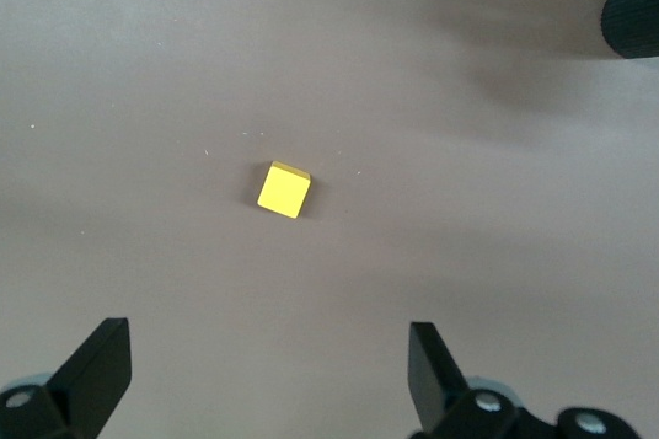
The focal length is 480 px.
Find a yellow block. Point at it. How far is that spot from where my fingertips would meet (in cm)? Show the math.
Where the fingertips would meet: pixel (274, 333), depth ≈ 16.4 cm
Yellow block: pixel (287, 183), depth ≈ 55.5 cm
Forward = object depth - fingertip depth = 55.5 - 16.4 = 39.1 cm
Right of the fingertips ≈ -1.1 cm
Down from the fingertips ≈ -3.3 cm
Straight-line distance = √(forward² + right² + down²) = √(39.1² + (-1.1)² + (-3.3)²) = 39.3 cm
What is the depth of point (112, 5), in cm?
57.1
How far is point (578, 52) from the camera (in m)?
0.58
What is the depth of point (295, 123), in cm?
59.4
